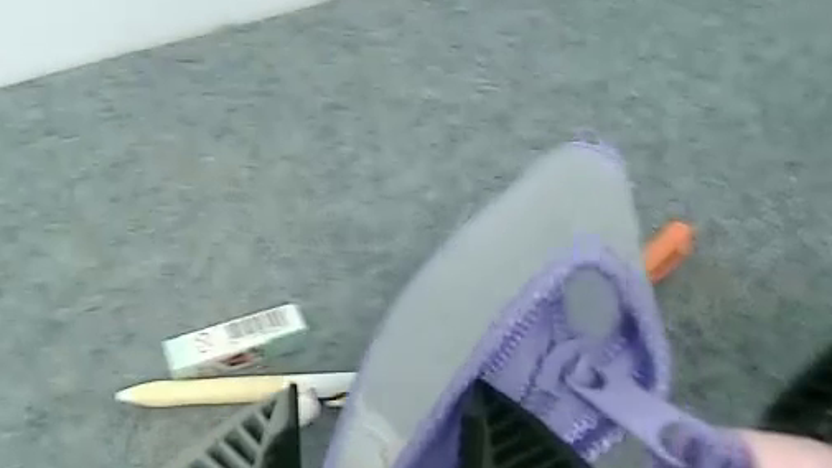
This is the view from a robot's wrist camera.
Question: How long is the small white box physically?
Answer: 2.4 inches

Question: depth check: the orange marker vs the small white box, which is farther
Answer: The orange marker

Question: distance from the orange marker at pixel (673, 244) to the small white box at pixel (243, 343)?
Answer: 8.5 inches

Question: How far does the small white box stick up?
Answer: 0.6 inches

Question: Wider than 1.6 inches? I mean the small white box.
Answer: No

